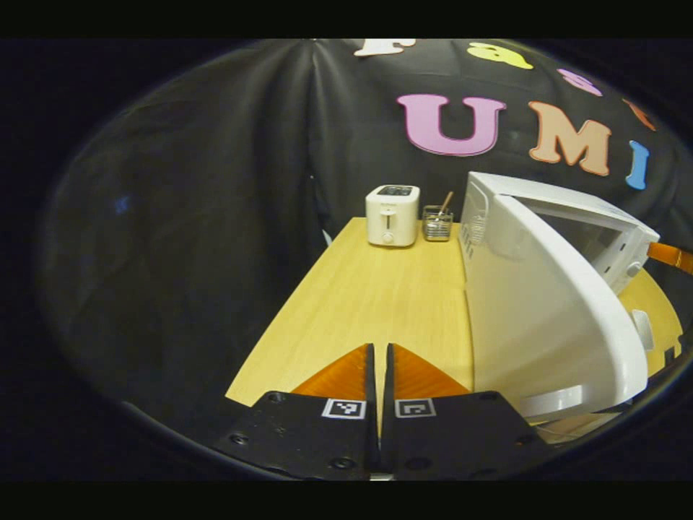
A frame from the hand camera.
Q1. At what distance from the camera does the spot at pixel (418,114) appear? [cm]
A1. 54.8 cm.

Q2. I need the actual distance from the spot at pixel (193,227) to the spot at pixel (459,370), not the on-screen one. [cm]
A2. 59.1 cm.

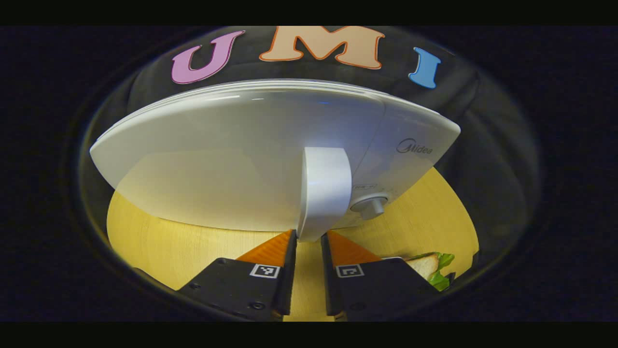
Q3. At what distance from the camera does the spot at pixel (364,180) appear? [cm]
A3. 11.2 cm.

Q4. I need the actual distance from the spot at pixel (231,132) to the spot at pixel (241,244), not the on-screen one. [cm]
A4. 20.3 cm.

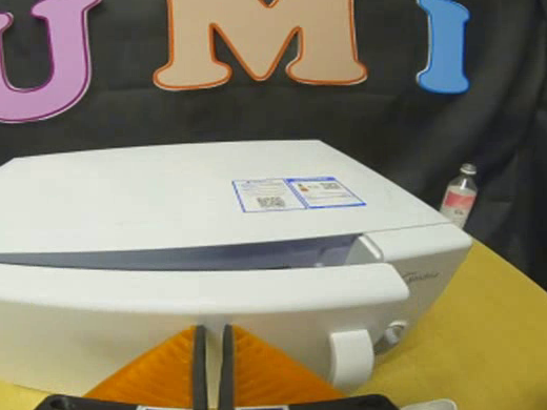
Q5. At what distance from the camera does the spot at pixel (161,39) appear? [cm]
A5. 44.0 cm.

Q6. I need the actual distance from the spot at pixel (169,389) to the spot at pixel (161,39), not the on-screen one. [cm]
A6. 52.0 cm.

